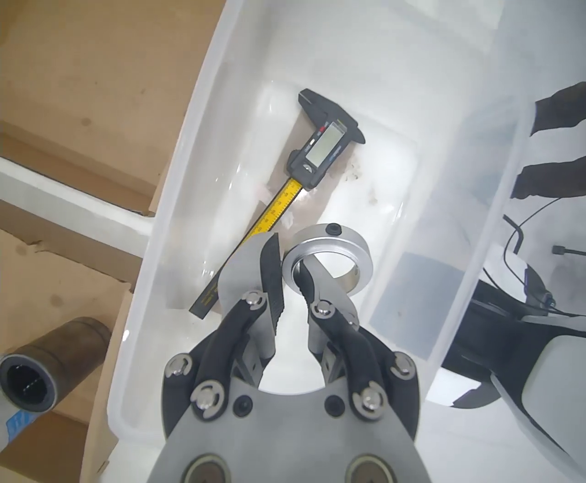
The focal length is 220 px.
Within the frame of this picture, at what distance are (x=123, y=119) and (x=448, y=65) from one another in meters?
0.325

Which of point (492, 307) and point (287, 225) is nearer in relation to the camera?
point (287, 225)

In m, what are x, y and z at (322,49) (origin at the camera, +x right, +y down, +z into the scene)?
(0.032, -0.190, 0.196)

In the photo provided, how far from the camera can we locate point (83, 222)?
192 mm

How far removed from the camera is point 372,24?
0.649 ft

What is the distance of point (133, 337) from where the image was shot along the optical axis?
116 millimetres

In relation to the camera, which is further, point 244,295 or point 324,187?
point 324,187

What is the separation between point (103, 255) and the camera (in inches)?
6.65

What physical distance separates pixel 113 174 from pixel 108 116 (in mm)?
51

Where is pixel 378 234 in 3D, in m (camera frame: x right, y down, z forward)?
(0.093, -0.018, 0.227)

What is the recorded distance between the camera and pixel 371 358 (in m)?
0.071

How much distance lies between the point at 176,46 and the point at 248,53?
0.101 m

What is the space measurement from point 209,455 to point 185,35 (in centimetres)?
28.3

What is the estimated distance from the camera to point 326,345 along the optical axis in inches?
3.45

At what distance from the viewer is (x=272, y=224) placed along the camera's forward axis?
0.203 meters

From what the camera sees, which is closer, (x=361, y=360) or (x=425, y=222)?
(x=361, y=360)

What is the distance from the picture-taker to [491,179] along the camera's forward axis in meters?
0.145

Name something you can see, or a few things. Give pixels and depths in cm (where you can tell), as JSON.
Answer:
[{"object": "dark hollow metal tube", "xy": [51, 351]}, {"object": "yellow scale bar", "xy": [279, 206], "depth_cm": 20.1}, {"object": "small black set screw", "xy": [334, 230], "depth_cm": 12.3}]
